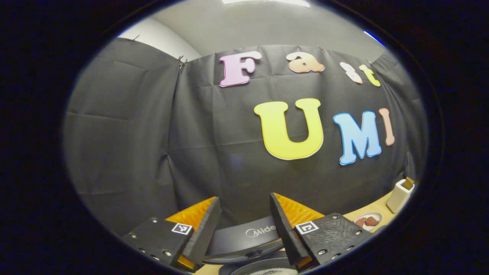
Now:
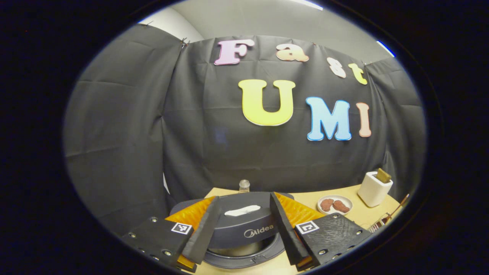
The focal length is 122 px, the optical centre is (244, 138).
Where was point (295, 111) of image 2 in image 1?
[325, 135]
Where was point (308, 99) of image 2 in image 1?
[335, 117]
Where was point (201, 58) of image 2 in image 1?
[203, 79]
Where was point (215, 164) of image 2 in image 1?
[240, 207]
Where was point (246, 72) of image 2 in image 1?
[260, 93]
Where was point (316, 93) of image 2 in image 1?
[342, 107]
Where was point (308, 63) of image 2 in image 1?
[324, 72]
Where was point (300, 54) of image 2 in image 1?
[314, 63]
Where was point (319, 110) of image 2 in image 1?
[348, 128]
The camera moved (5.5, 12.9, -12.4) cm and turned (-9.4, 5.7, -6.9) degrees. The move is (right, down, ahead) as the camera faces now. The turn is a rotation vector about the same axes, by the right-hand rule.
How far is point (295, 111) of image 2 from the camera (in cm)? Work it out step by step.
In image 1: (325, 135)
Lens distortion: too large to triangulate
Depth by eye ~ 69.0 cm
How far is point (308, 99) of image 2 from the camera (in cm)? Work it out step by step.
In image 1: (335, 117)
Lens distortion: too large to triangulate
Depth by eye ~ 67.7 cm
